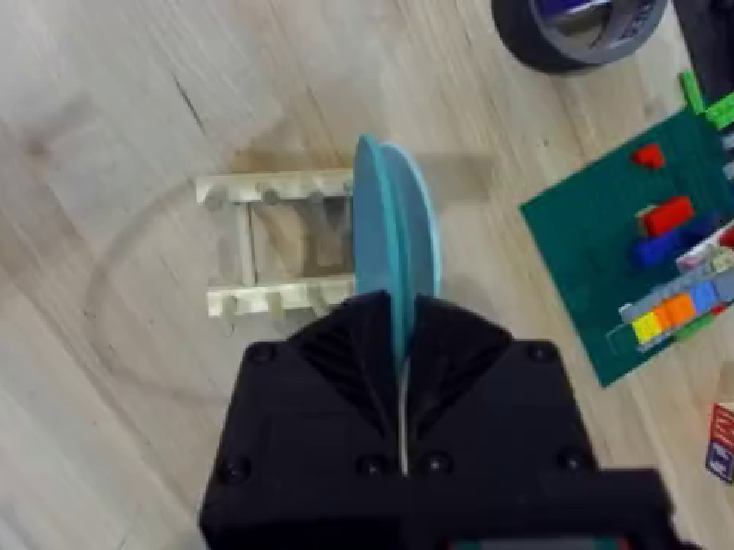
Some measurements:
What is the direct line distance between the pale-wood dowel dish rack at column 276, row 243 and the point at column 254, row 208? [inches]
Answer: 1.0in.
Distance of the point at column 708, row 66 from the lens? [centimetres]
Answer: 132.2cm.
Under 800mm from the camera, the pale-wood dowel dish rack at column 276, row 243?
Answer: Yes.
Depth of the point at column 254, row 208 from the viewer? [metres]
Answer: 0.345m.
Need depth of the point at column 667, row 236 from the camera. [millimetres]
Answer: 381mm.
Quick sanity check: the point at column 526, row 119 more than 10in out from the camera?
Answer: Yes.
